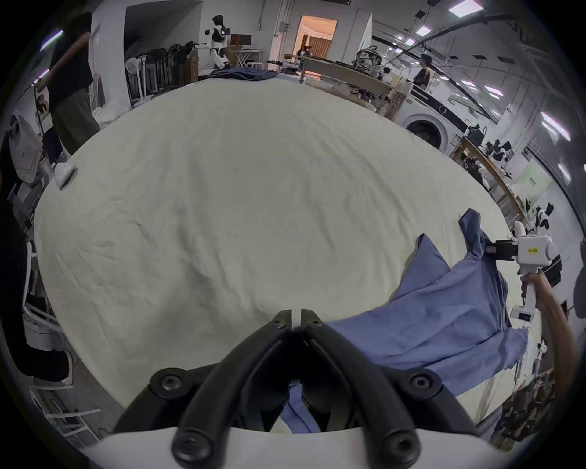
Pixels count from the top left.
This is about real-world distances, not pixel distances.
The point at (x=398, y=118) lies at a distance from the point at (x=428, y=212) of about 125cm.
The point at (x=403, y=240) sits 23cm from the camera.
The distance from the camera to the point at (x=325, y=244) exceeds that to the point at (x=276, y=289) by 4cm.
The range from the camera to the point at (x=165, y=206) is 17cm.
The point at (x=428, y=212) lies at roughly 29cm from the camera.
